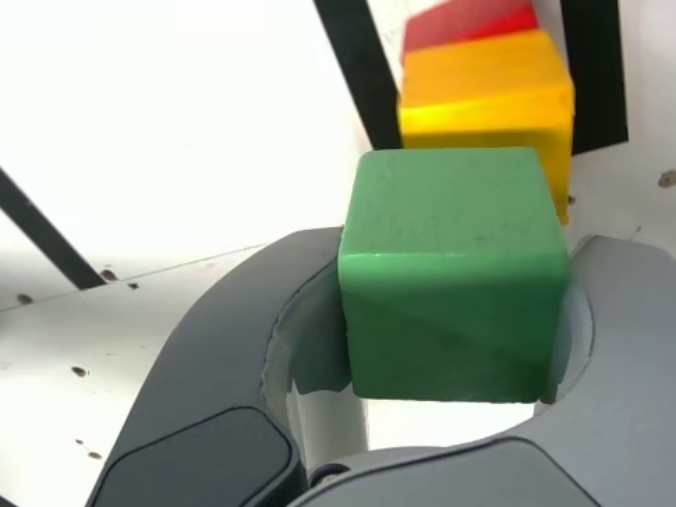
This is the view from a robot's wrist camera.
1. Check if the point at (657,50) is closer to camera than the point at (445,429).
yes
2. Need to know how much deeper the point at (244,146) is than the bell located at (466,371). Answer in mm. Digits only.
no bell in this image
3. Estimate depth: the green cube located at (453,270). Answer in mm. Digits only.
91
4. Locate a red cube with one point.
(470,11)
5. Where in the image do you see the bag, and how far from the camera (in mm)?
bag not found
6. What's the depth of the point at (438,172) in this frame, in mm? Digits only.
112
